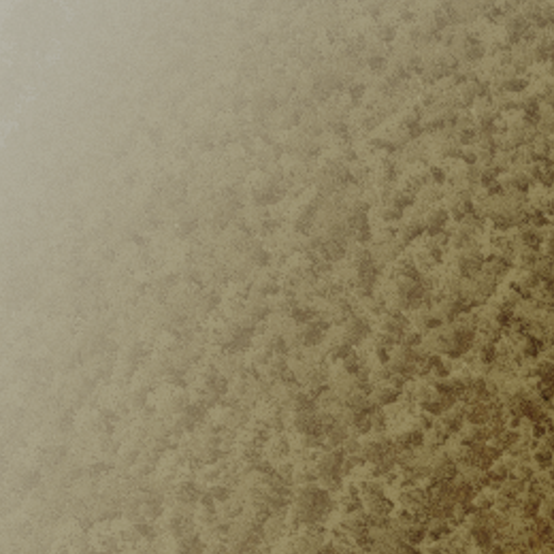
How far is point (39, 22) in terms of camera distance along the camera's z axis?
27.5m

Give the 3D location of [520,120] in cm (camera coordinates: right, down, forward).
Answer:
(343, -219, 910)

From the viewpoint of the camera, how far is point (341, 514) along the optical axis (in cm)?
813

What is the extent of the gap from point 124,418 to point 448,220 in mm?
6577

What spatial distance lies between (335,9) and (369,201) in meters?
5.84

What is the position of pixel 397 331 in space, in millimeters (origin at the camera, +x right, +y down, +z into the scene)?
(1717, 754, 9423)

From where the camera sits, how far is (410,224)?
989cm

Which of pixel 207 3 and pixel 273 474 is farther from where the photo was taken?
pixel 207 3

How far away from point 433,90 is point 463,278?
11.3ft

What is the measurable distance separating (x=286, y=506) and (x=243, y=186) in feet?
20.6

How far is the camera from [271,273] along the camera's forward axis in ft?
36.8

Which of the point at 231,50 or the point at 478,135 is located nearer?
the point at 478,135

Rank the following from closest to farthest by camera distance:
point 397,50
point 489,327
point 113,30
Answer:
1. point 489,327
2. point 397,50
3. point 113,30

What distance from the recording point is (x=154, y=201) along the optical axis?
51.8 feet

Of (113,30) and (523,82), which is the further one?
(113,30)

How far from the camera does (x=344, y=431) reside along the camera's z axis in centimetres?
898

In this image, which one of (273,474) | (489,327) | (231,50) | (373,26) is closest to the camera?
(489,327)

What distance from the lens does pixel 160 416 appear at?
11.4 metres

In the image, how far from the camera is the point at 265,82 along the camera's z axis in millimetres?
14707

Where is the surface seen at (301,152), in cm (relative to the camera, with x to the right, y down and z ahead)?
(50, -227, 1231)

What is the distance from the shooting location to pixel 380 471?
28.0 feet

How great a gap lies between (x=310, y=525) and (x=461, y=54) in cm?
755

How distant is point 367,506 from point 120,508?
15.9 feet
